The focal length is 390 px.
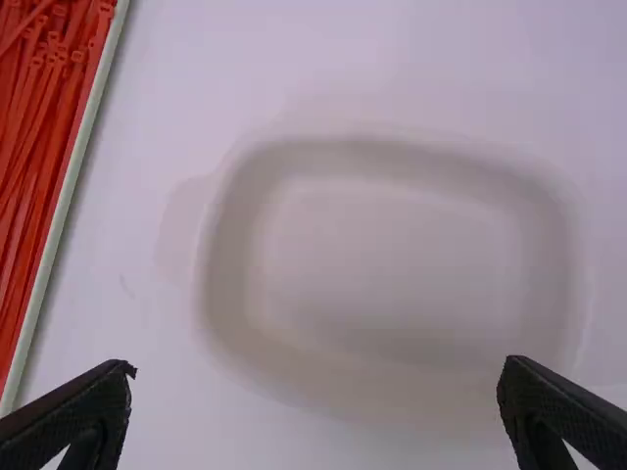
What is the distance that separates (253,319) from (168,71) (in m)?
0.188

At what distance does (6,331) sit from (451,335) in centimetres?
28.9

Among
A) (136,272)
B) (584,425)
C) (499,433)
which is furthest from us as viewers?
(136,272)

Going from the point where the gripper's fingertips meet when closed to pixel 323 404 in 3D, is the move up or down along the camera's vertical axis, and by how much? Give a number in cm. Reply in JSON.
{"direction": "down", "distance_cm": 6.1}

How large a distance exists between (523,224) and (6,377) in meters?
0.338

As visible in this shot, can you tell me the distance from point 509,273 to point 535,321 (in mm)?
28

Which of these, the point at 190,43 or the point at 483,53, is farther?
the point at 190,43

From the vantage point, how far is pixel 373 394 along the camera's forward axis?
217 mm

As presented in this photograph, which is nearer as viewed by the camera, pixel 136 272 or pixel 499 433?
pixel 499 433

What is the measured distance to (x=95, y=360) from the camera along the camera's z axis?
0.831 ft

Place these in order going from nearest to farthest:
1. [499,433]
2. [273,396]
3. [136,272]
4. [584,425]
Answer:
[584,425] → [499,433] → [273,396] → [136,272]

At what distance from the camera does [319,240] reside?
0.235 metres

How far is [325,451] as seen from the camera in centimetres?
21.9

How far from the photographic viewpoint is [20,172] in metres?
0.269

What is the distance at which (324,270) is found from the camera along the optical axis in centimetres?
23.2

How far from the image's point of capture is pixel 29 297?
0.259 m

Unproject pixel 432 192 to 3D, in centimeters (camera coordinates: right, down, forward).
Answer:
(6.9, -2.8, 22.5)

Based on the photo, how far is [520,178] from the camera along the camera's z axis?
0.200 m

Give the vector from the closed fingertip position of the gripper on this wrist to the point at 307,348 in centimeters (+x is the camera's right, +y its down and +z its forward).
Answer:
(-0.5, 2.9, 13.2)

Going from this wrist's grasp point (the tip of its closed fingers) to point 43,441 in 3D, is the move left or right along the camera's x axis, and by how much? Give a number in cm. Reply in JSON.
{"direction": "left", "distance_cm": 4.8}

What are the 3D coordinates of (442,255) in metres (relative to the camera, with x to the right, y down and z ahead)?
(0.073, 0.009, 0.221)

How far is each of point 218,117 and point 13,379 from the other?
22.4 cm

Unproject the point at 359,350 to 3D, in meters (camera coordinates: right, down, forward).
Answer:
(0.026, 0.064, 0.222)

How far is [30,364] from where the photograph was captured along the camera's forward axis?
0.855 ft

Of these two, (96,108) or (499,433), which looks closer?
(499,433)

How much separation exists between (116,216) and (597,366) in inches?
12.04

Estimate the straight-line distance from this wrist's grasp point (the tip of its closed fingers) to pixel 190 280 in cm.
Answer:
13.2
